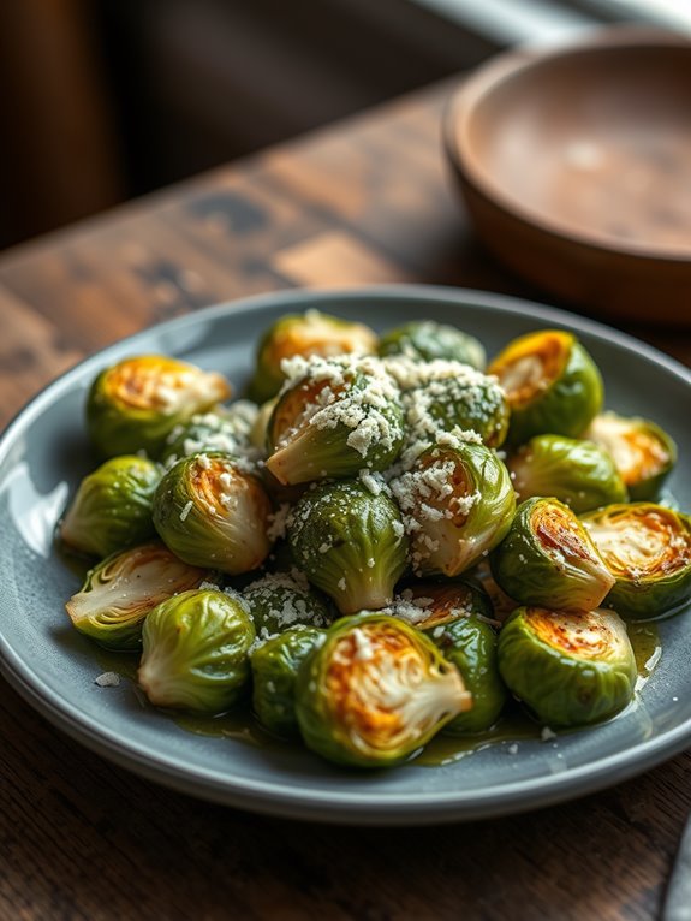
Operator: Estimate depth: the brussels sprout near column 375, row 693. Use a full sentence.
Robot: From the lens, the brussels sprout near column 375, row 693 is about 41 cm away.
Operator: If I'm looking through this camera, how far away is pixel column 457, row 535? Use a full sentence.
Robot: Pixel column 457, row 535 appears at a camera distance of 44 cm.
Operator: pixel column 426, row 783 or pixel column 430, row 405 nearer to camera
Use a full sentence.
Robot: Between pixel column 426, row 783 and pixel column 430, row 405, the one that comes first in depth is pixel column 426, row 783.
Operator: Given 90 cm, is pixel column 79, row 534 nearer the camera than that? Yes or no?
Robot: yes
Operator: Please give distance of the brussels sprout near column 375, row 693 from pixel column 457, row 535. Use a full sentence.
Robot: The distance separating the brussels sprout near column 375, row 693 and pixel column 457, row 535 is roughly 5 cm.
